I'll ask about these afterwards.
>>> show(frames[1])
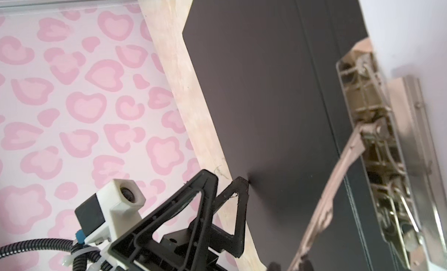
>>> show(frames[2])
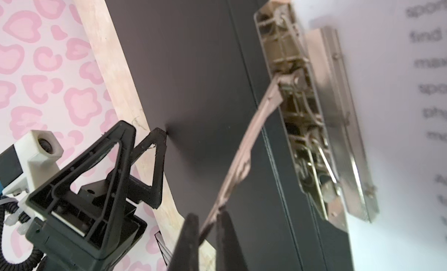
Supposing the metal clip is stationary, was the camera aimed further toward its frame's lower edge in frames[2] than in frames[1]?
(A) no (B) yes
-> B
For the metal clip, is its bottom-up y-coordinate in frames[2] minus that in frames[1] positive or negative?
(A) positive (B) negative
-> A
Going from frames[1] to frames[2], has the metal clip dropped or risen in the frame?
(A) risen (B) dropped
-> A
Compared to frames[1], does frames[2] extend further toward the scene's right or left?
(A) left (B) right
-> B
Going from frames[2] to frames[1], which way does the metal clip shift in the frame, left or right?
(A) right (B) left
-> A
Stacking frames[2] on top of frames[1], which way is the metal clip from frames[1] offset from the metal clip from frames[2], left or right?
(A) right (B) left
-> A
